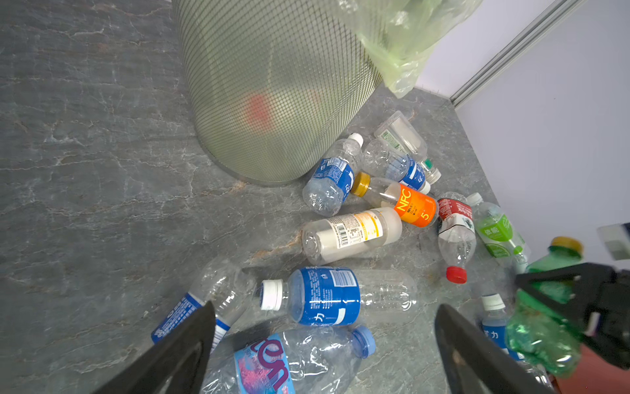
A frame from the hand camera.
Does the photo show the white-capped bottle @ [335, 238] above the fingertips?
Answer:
yes
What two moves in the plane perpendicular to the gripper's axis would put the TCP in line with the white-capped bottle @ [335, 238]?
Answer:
26 millimeters right, 97 millimeters down
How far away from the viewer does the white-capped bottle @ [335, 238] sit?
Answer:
299 millimeters
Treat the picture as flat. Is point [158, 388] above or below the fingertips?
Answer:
below
